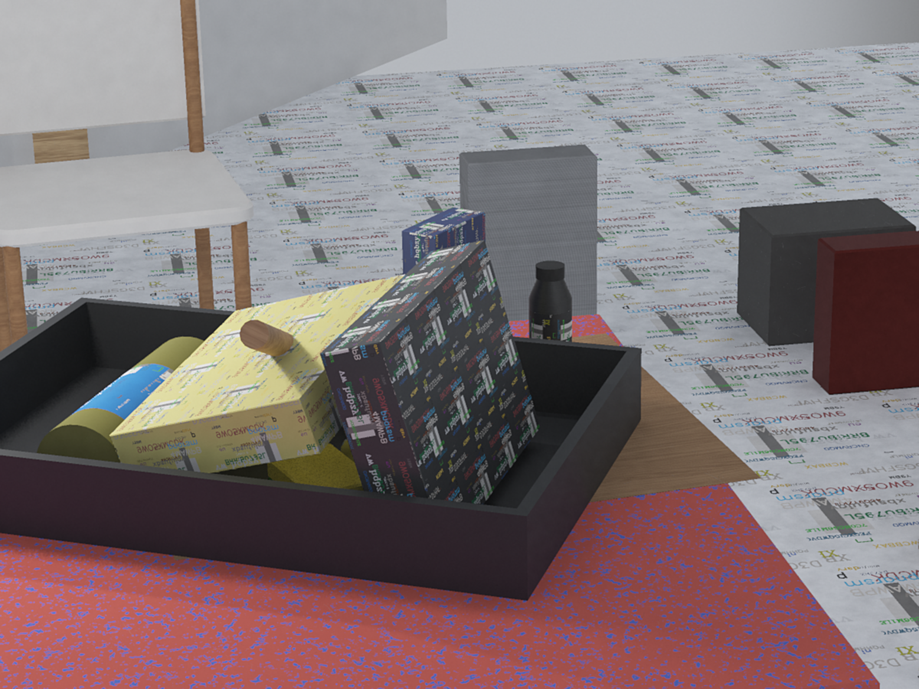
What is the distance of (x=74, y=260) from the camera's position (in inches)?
188.61

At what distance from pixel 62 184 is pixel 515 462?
6.304ft

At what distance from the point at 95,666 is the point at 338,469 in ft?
1.142

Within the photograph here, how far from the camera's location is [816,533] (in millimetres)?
3364

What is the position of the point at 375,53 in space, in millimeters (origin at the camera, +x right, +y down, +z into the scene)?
(-263, -914, 6604)

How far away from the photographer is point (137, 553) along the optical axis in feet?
5.884

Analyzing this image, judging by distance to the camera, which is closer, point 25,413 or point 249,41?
point 25,413

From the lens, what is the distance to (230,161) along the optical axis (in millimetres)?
5578

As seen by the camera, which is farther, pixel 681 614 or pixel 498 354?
pixel 498 354

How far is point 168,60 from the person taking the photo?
150.19 inches

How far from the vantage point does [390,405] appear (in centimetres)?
170.8

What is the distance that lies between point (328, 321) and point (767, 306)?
7.702ft

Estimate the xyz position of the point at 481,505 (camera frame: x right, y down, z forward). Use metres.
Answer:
(0.018, 0.130, 1.692)

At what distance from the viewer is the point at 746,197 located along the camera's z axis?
5.173m

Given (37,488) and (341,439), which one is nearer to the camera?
(37,488)

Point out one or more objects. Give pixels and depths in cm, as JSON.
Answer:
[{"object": "box", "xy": [248, 391], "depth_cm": 180.3}]

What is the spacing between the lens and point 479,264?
192.3cm

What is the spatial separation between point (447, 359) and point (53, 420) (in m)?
0.472
